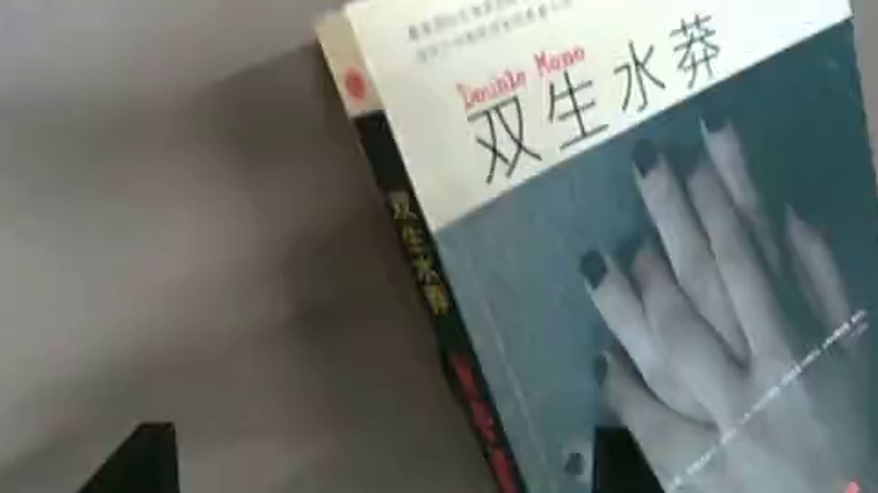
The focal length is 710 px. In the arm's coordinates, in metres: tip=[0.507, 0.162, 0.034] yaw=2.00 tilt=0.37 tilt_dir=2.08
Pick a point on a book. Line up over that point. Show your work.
Book: at (608, 114)
Where the gripper would land: (352, 387)
Offset right in the picture ≈ 0.060 m
Offset up in the picture ≈ 0.071 m
Picture right, in the arm's axes = (cos(yaw), sin(yaw)) = (cos(2.00), sin(2.00)) = (-0.416, 0.909)
Picture up, in the arm's axes = (-sin(yaw), cos(yaw)) = (-0.909, -0.416)
Move = offset right · picture right + offset up · picture up = 0.060 · (-0.416, 0.909) + 0.071 · (-0.909, -0.416) = (-0.089, 0.025) m
Goal = tip + move = (0.507, 0.162) + (-0.089, 0.025) = (0.418, 0.187) m
Distance to move = √((-0.089)² + 0.025²) = 0.092 m
Lined up to begin with (within 0.02 m)? 0.092 ≥ 0.02, so no
